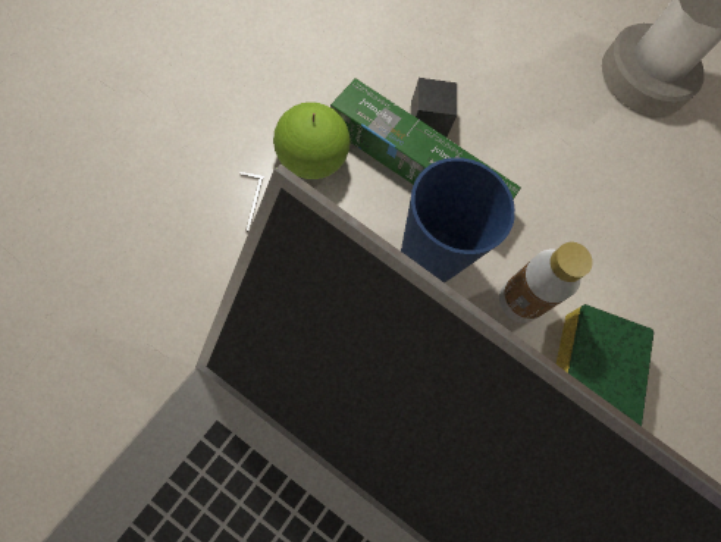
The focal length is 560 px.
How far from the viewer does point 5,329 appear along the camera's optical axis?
18.96 inches

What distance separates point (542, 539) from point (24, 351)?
427 mm

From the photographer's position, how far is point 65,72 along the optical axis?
0.572 metres

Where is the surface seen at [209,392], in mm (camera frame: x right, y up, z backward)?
(-123, -100, -472)

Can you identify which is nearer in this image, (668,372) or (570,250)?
(570,250)

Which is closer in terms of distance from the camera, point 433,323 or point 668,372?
point 433,323

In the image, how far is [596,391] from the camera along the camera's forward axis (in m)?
0.485

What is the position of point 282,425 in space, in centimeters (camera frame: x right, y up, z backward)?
(-6.2, -12.4, -46.0)

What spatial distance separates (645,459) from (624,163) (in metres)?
0.400

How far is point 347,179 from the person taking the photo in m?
0.569

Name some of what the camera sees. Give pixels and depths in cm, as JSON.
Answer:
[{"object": "cup", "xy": [455, 216], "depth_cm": 52.8}, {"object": "cube", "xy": [435, 103], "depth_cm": 56.5}, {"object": "bottle", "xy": [545, 282], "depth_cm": 46.0}]

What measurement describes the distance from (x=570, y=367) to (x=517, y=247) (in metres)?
0.135

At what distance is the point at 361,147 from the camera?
0.578 meters

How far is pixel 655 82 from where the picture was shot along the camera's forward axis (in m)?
0.619

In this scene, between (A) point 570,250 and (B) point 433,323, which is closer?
(B) point 433,323

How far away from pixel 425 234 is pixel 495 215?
0.080m

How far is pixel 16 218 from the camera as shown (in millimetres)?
515

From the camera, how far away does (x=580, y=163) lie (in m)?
0.611
